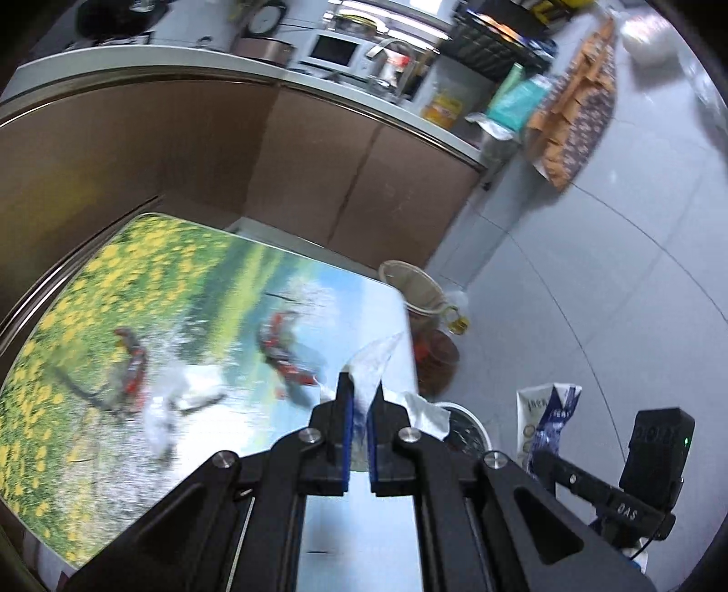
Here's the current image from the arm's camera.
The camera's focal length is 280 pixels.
Q1. distance from camera to the point at [240, 365]? Tell me briefly.
A1. That's 31.5 centimetres.

Q2. What's the depth to the point at [398, 169]? Tell me briefly.
A2. It's about 100.0 centimetres away.

Q3. Let me know the depth of the point at [181, 301]. Tell me briefly.
A3. Somewhere near 33.7 centimetres.

Q4. Camera-to-point at [232, 281] range? Tell me briefly.
A4. 40.4 centimetres or so.

